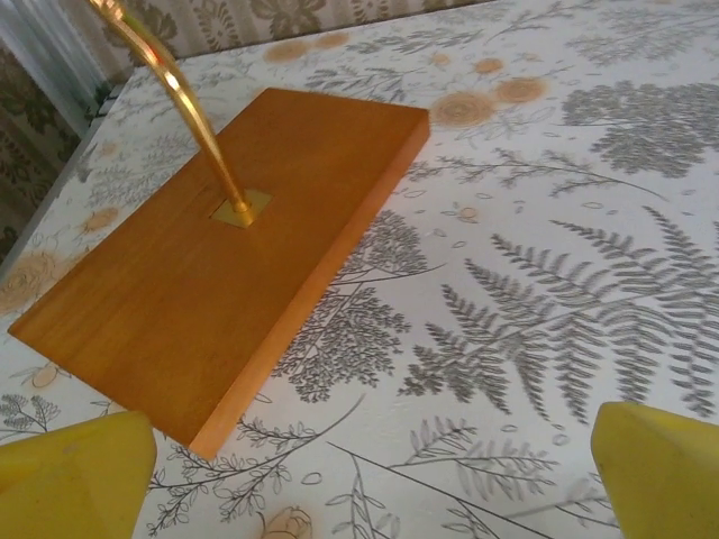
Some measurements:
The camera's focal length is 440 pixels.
(1) So how far away from us is the spot at pixel (609,85) in this picture? Answer in a sentence.
Solution: The estimated depth of the spot at pixel (609,85) from the camera is 270 mm.
(2) Kindly provide the distance between the spot at pixel (422,226) and the spot at pixel (609,85). Answer in a sentence.
Solution: Measured point to point, the spot at pixel (422,226) and the spot at pixel (609,85) are 161 mm apart.
(3) Can you tell how much farther the camera is from the spot at pixel (427,229) than from the spot at pixel (586,496)? Answer in a sentence.
Solution: The distance from the camera to the spot at pixel (427,229) exceeds that to the spot at pixel (586,496) by 82 mm.
(4) Need to know if the spot at pixel (513,253) is further from the camera than the spot at pixel (527,480).
Solution: yes
(5) What distance separates the spot at pixel (589,47) from the camera? Answer in a sentence.
Solution: The distance between the camera and the spot at pixel (589,47) comes out to 300 mm.
(6) What's the z-distance of the spot at pixel (422,226) from the camera? Answer in a sentence.
Solution: The spot at pixel (422,226) has a depth from the camera of 221 mm.
